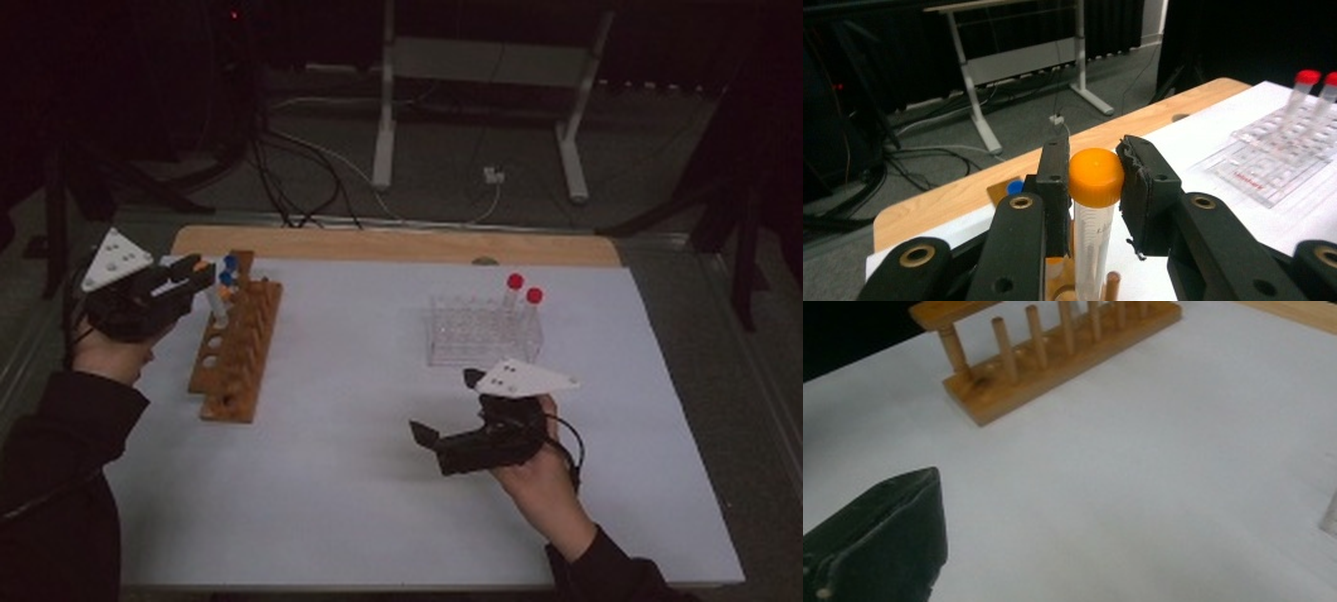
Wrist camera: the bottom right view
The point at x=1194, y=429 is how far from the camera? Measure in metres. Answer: 0.312 metres.
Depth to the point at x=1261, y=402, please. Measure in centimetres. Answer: 32.0 centimetres.
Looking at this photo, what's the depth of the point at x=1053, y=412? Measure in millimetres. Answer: 351 millimetres.
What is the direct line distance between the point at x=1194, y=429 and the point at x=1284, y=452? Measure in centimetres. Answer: 6.6 centimetres.
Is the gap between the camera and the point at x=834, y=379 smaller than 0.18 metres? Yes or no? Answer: No.
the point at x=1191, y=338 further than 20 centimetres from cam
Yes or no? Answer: Yes.
